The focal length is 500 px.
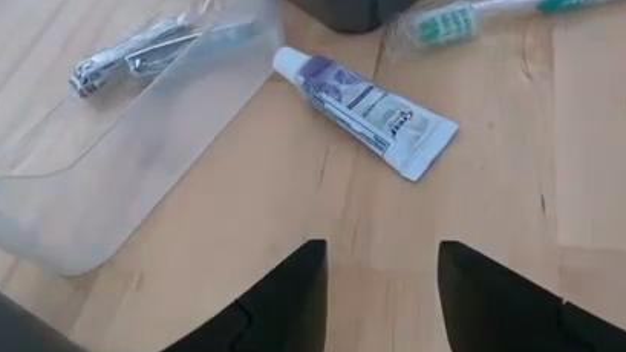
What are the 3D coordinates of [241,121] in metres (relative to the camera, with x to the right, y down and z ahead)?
(-0.039, -0.029, 0.272)

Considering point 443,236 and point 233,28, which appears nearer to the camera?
point 443,236

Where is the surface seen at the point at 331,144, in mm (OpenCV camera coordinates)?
(10, -16, 249)

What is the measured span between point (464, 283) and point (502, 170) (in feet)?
0.477

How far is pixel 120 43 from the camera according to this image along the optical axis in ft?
1.037

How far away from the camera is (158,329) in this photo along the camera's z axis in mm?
215

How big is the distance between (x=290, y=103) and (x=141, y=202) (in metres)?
0.092

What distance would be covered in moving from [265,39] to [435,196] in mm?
125

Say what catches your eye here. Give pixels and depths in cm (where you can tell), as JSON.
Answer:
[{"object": "clear tray", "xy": [32, 161]}, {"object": "small white tube", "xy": [366, 130], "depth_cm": 23.7}]

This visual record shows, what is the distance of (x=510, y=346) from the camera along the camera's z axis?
0.227 feet

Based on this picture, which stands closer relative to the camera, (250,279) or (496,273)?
(496,273)

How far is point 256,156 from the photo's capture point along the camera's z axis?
25.6 centimetres

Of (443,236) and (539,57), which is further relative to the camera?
(539,57)

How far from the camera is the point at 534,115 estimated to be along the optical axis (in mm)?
229

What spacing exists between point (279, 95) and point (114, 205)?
10.3 centimetres

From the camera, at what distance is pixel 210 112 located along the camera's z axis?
0.256 meters

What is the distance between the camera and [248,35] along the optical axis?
0.256 metres

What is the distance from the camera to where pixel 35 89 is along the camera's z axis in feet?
1.099
